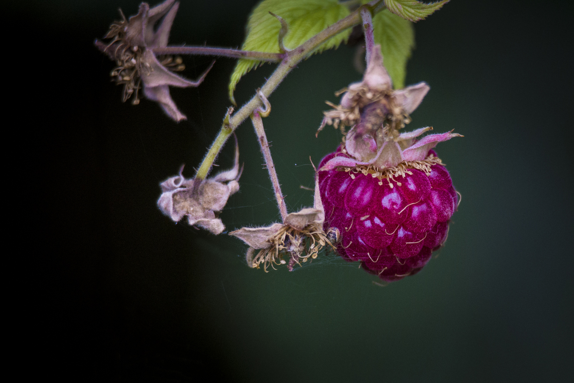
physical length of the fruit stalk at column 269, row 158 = 0.6 inches.
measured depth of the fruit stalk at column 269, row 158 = 2.7 inches.
